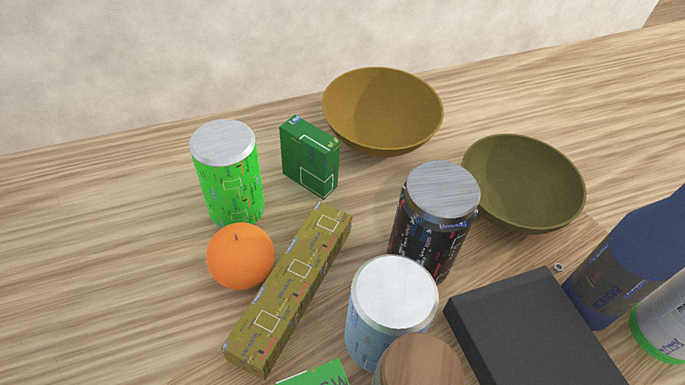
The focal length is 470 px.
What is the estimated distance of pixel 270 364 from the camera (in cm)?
43.8

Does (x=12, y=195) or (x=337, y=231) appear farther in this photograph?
(x=12, y=195)

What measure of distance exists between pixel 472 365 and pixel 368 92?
39.4 centimetres

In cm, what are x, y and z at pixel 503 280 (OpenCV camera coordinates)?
(16.7, 9.2, 48.3)

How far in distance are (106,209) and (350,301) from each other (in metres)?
0.338

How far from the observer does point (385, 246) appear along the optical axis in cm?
54.4

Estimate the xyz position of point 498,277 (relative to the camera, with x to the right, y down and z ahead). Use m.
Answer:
(0.175, 0.096, 0.525)

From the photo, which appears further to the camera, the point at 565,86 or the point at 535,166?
the point at 565,86

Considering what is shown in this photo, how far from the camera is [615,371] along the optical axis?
43.1 centimetres

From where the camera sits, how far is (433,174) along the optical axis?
1.411 feet

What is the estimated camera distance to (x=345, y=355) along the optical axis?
46.3cm

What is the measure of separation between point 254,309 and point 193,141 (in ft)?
0.579

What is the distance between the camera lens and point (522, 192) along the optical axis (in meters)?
0.597

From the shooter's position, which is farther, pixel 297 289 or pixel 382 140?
pixel 382 140

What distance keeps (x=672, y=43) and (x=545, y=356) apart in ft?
2.312

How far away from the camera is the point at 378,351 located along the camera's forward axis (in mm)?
403

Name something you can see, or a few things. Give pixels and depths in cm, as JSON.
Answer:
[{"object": "box", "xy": [310, 156], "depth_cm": 53.5}, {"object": "can", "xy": [228, 171], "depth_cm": 46.1}]

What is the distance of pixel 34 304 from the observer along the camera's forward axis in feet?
1.575
